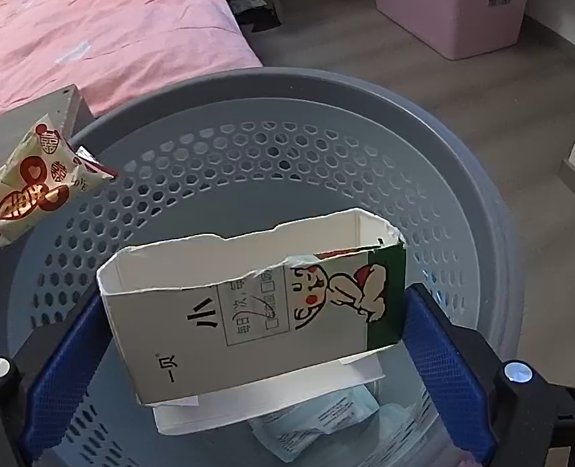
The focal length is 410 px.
Estimate the true distance between the point seen at [318, 421] and the basket seen at [258, 92]. No need to be exact. Tell me briefly. Answer: Roughly 27cm in a straight line.
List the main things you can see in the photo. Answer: There is a torn cardboard carton, a grey perforated bin, crumpled wrappers, a pink cloth, a pinkish-purple container and two blue gripper fingers.
What's the distance from my viewpoint to the surface at [433, 9]? No need to be exact. Tell me briefly. Answer: 124cm or so.
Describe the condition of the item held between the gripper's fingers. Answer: Torn open
Looking at this photo, is the surface at [212, 62] farther from the camera than the wrapper seen at [10, 198]? Answer yes or no. Answer: Yes
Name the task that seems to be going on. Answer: Putting trash in a bin
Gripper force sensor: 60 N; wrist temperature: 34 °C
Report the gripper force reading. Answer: The gripper force reading is 60 N.
The surface at [118, 77] — depth? No need to be exact. Answer in a sentence. Answer: I'd say 51cm.
